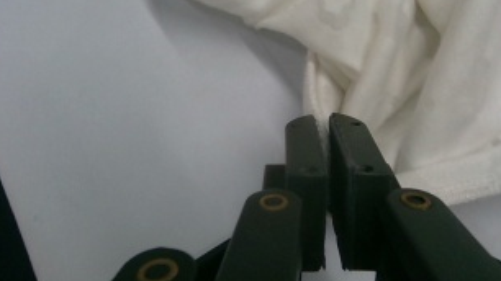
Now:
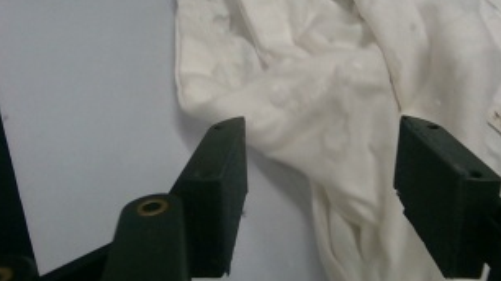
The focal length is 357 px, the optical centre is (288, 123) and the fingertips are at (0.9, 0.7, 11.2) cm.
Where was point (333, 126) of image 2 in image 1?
out of view
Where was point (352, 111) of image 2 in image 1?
out of view
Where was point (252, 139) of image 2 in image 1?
[237, 6]
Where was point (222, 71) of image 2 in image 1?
out of view
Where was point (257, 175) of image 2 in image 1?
[243, 51]
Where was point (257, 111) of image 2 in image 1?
out of view
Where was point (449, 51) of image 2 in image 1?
out of view
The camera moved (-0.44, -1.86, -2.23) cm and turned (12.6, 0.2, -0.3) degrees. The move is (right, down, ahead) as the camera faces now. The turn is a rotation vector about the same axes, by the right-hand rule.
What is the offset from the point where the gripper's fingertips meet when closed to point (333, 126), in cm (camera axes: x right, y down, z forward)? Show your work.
Match in image 1: out of view, so can't triangulate
Estimated depth ≈ 14.9 cm
Right of the camera = (x − centre x) × depth / focal length = (333 − 288) × 14.9 / 357 = 1.9 cm
Down from the camera = (y − centre y) × depth / focal length = (126 − 123) × 14.9 / 357 = 0.1 cm
Offset = (right, down, depth) − fingertips = (1.9, 0.1, 14.9) − (0.9, 0.7, 11.2) = (1.0, -0.6, 3.7) cm
Between the fingers? no
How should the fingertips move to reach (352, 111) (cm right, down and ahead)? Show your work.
Match in image 1: out of view, so can't triangulate
Estimated depth ≈ 15.1 cm
Right of the camera = (x − centre x) × depth / focal length = (352 − 288) × 15.1 / 357 = 2.7 cm
Down from the camera = (y − centre y) × depth / focal length = (111 − 123) × 15.1 / 357 = -0.5 cm
Offset = (right, down, depth) − fingertips = (2.7, -0.5, 15.1) − (0.9, 0.7, 11.2) = (1.8, -1.2, 3.9) cm
Between the fingers? no
